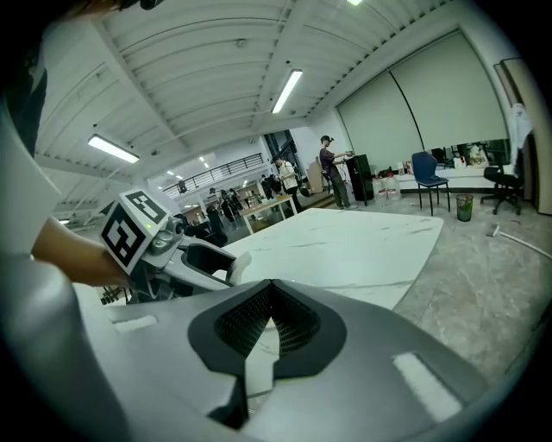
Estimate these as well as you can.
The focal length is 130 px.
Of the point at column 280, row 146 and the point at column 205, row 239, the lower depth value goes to the point at column 205, row 239.
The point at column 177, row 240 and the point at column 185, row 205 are 5.1 metres apart.
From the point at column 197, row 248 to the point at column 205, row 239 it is 2.3 metres.
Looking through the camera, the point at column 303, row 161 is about 4.7 metres away.
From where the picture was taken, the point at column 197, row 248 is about 0.2 metres away.
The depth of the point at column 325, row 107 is 2.9 metres.
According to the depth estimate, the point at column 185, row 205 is 4.1 metres from the camera.
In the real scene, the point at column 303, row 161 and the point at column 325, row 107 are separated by 2.1 metres, point to point.
